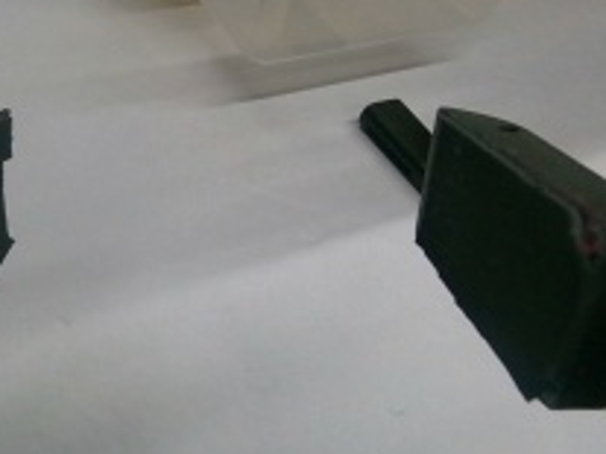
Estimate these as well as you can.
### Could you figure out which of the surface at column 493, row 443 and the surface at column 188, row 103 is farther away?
the surface at column 188, row 103

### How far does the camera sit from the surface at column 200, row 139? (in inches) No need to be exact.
8 inches

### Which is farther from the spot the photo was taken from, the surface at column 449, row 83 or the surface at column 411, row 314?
the surface at column 449, row 83

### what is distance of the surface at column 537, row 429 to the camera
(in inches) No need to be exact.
7 inches

